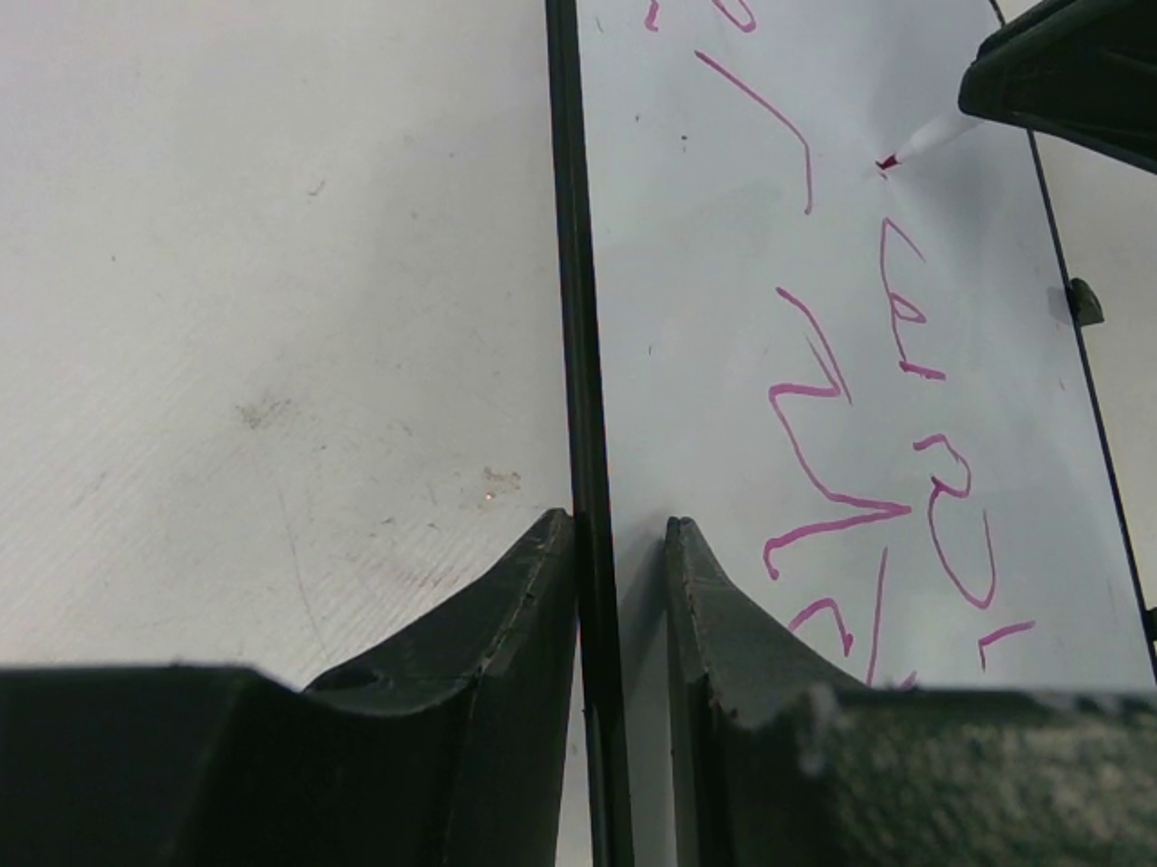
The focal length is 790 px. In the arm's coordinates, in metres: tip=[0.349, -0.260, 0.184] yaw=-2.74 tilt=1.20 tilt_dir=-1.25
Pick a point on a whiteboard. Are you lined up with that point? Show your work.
Whiteboard: at (850, 416)
Spot straight below the gripper: (619, 532)
Gap right in the image ≈ 0.064 m
Gap up in the image ≈ 0.039 m
Image right, in the arm's axes = (cos(yaw), sin(yaw)) = (cos(-2.74), sin(-2.74)) = (-0.920, -0.391)
Image up, in the arm's axes = (-sin(yaw), cos(yaw)) = (0.391, -0.920)
Move = gap right × image right + gap up × image up = 0.064 × (-0.920, -0.391) + 0.039 × (0.391, -0.920) = (-0.044, -0.061) m
Target = tip + move = (0.349, -0.260) + (-0.044, -0.061) = (0.305, -0.321) m
Length of the move = √((-0.044)² + (-0.061)²) = 0.075 m
Lined up (within 0.02 m)? 0.075 ≥ 0.02, so no
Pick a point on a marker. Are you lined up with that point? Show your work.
Marker: at (924, 136)
Spot straight below the gripper: (619, 532)
Gap right in the image ≈ 0.116 m
Gap up in the image ≈ 0.159 m
Image right, in the arm's axes = (cos(yaw), sin(yaw)) = (cos(-2.74), sin(-2.74)) = (-0.920, -0.391)
Image up, in the arm's axes = (-sin(yaw), cos(yaw)) = (0.391, -0.920)
Move = gap right × image right + gap up × image up = 0.116 × (-0.920, -0.391) + 0.159 × (0.391, -0.920) = (-0.045, -0.192) m
Target = tip + move = (0.349, -0.260) + (-0.045, -0.192) = (0.304, -0.452) m
Length of the move = √((-0.045)² + (-0.192)²) = 0.197 m
Lined up (within 0.02 m)? 0.197 ≥ 0.02, so no
